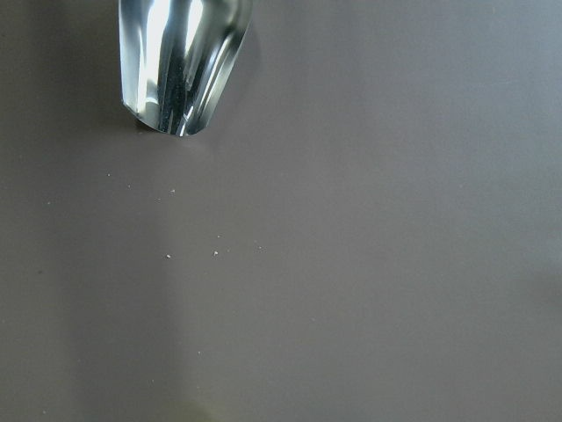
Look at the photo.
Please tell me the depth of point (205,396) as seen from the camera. 35 centimetres
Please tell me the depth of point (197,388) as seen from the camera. 35 centimetres
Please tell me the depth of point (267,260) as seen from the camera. 34 centimetres
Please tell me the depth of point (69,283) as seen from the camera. 34 centimetres
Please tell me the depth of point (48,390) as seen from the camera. 34 centimetres
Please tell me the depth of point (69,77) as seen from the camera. 33 centimetres
